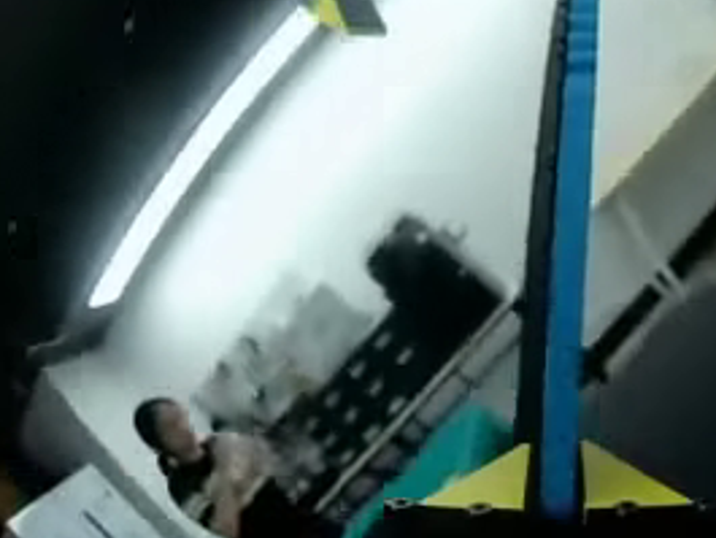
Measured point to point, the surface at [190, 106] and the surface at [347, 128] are 0.91m apart.
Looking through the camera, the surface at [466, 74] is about 2.93m away.
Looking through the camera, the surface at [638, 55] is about 2.67m away.
